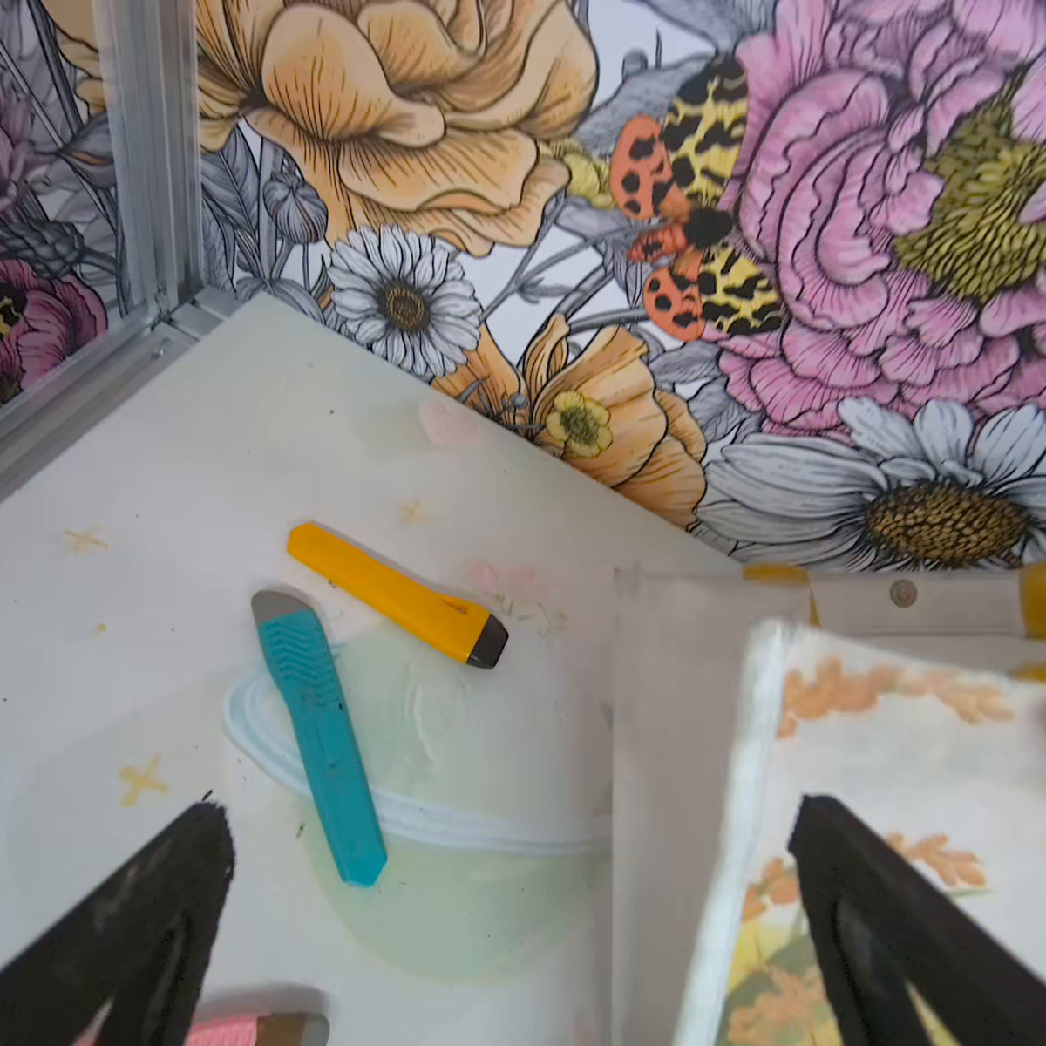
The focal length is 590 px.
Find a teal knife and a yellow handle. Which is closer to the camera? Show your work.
Teal knife: pixel (289, 629), depth ~ 33.1 cm
Yellow handle: pixel (446, 622), depth ~ 36.6 cm
Comparison: 33.1 < 36.6
Answer: teal knife
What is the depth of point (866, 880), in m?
0.078
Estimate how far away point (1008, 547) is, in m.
0.450
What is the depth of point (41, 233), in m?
0.363
